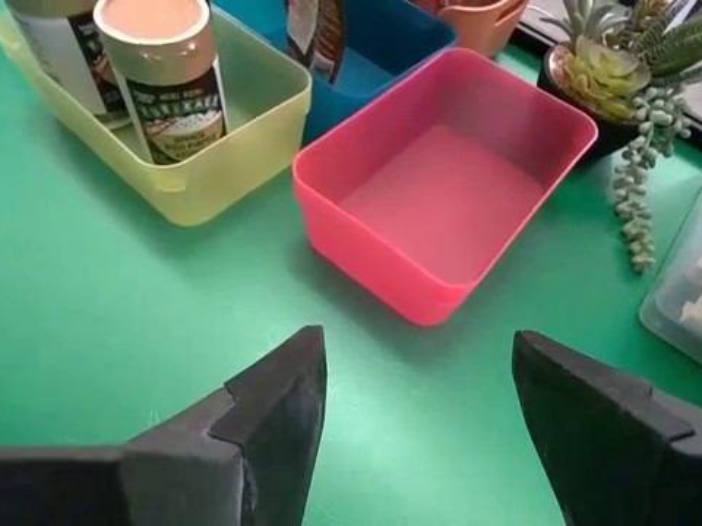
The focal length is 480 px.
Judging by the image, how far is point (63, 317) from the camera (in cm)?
28.2

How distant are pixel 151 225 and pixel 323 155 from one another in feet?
0.410

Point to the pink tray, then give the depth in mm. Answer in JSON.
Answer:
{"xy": [439, 205], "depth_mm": 348}

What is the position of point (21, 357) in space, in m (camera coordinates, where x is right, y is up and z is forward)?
(-0.178, -0.051, 0.268)

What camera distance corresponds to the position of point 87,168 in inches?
13.47

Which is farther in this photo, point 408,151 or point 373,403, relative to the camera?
point 408,151

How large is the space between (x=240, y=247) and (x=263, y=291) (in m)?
0.036

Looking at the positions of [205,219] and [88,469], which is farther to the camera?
[205,219]

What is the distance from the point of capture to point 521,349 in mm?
100

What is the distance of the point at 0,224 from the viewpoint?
0.312m

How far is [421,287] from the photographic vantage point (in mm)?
250

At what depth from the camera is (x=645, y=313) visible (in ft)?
1.017

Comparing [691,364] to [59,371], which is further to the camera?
[691,364]

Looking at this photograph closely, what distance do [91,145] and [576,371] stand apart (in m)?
0.351

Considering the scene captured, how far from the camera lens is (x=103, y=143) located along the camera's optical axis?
302 mm

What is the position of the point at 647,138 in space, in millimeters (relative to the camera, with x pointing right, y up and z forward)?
(225, 95, 349)

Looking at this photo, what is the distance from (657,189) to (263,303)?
13.27 inches

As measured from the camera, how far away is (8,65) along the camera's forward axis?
1.283 feet
